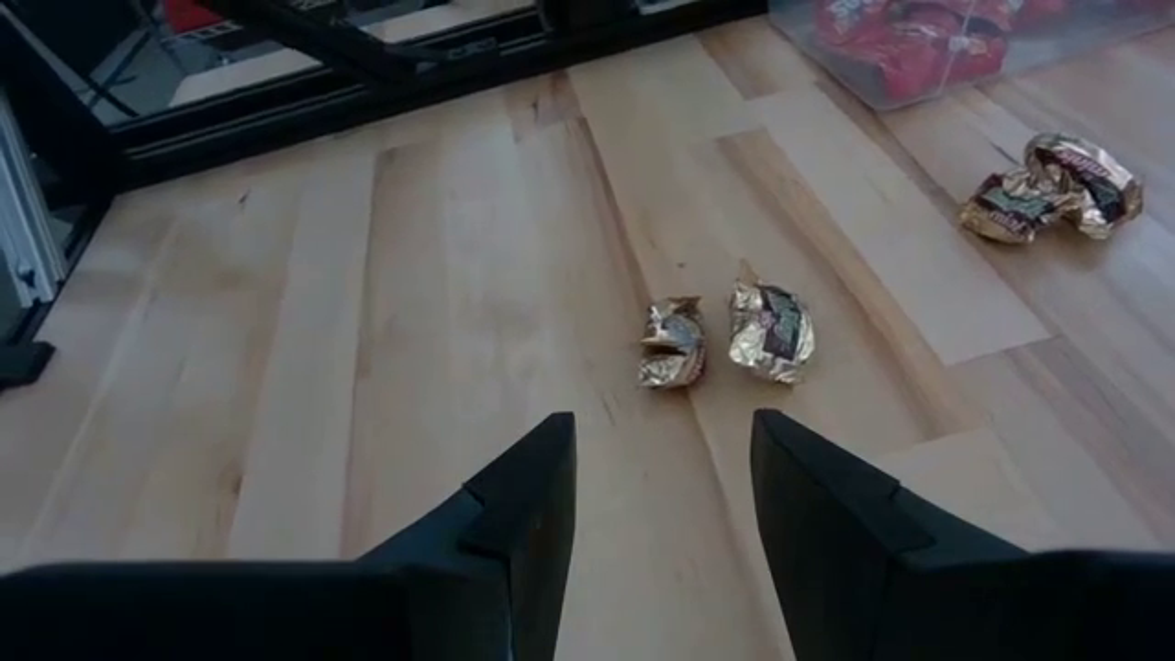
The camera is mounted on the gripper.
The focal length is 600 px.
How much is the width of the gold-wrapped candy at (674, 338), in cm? 2.4 centimeters
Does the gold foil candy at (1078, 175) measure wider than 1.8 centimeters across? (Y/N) Y
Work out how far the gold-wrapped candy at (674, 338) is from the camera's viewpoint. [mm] 225 millimeters
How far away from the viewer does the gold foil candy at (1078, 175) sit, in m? 0.238 meters
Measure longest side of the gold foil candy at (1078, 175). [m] 0.047 meters
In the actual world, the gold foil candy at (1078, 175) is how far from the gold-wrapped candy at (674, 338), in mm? 178 millimeters
